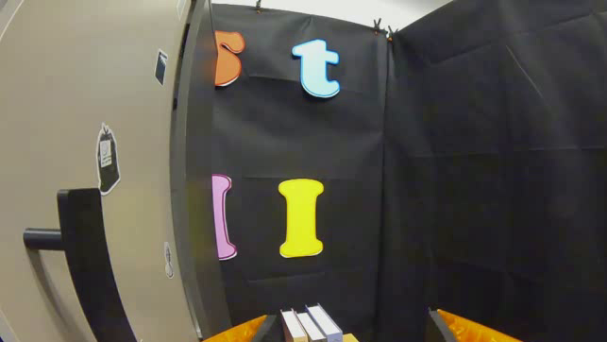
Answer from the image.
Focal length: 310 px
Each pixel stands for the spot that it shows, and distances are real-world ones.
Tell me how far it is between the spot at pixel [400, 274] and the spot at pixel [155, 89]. 92.6 cm.
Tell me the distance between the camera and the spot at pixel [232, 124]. 91.4 cm.
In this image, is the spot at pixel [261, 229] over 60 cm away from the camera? Yes.
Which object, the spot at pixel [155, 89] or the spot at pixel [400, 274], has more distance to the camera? The spot at pixel [400, 274].
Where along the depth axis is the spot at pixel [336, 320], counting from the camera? 96.4 cm.
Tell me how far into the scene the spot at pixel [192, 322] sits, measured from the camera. 34.8 cm.
